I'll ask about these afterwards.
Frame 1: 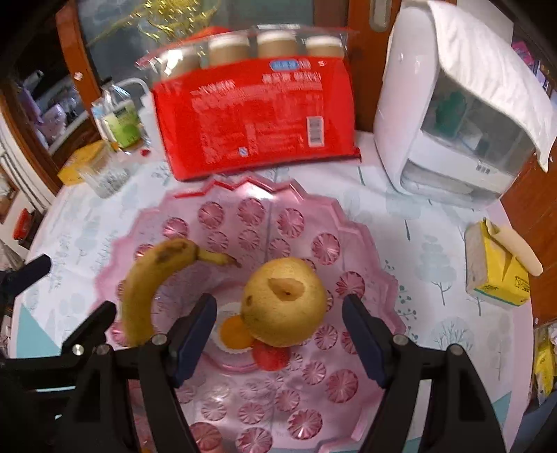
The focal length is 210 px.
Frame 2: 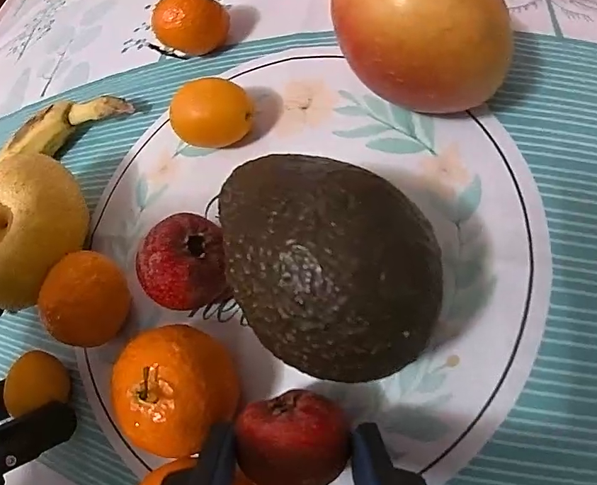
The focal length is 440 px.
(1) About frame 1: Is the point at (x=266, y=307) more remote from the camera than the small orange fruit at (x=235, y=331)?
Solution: no
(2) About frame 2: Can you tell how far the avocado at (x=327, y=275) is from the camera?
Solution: 9.6 cm
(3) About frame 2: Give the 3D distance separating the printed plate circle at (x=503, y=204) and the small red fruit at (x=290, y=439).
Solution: 10.4 cm
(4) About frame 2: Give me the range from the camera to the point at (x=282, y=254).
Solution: 10.2 cm
